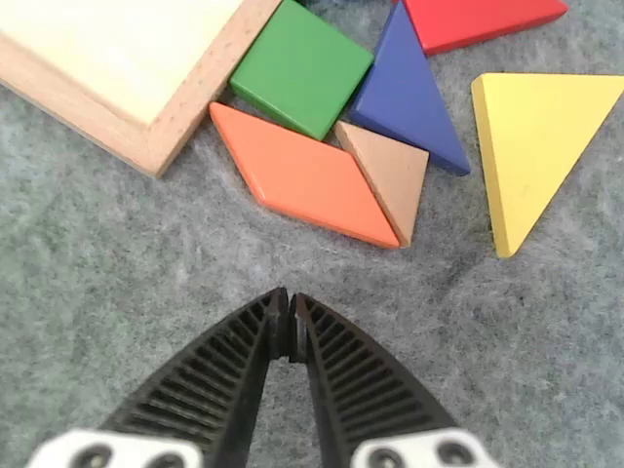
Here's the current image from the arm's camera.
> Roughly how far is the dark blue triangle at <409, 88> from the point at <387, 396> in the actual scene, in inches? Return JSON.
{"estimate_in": 4}
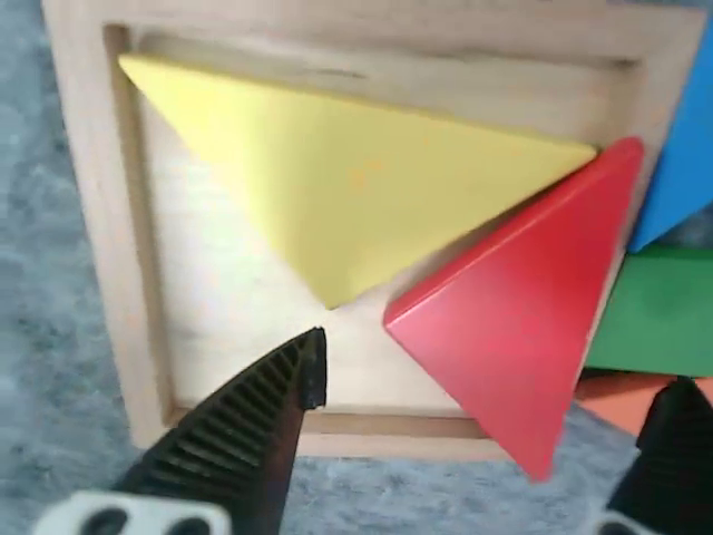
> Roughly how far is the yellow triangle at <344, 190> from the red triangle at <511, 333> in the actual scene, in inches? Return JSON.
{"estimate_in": 2}
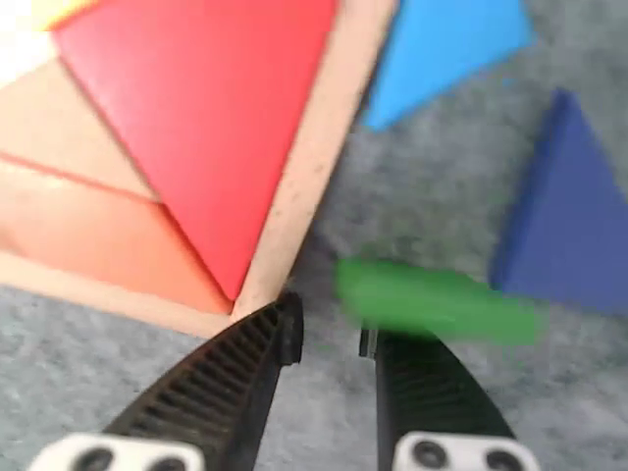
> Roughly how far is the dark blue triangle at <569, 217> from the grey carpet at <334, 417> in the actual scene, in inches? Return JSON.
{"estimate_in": 4}
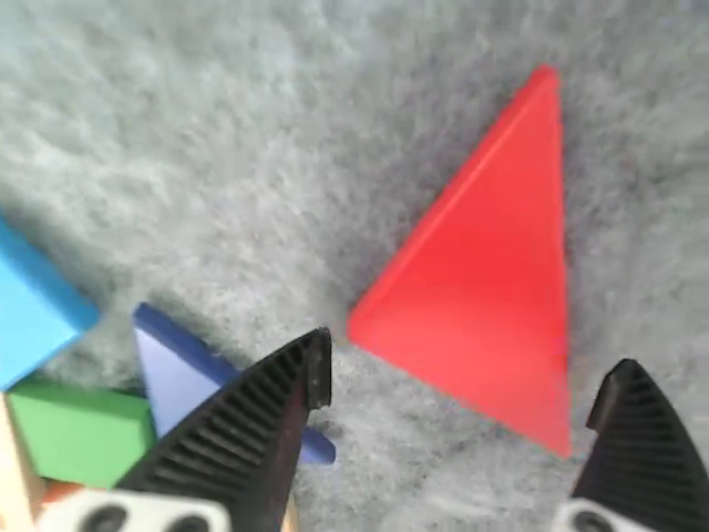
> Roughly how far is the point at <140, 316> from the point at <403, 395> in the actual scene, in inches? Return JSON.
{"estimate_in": 3}
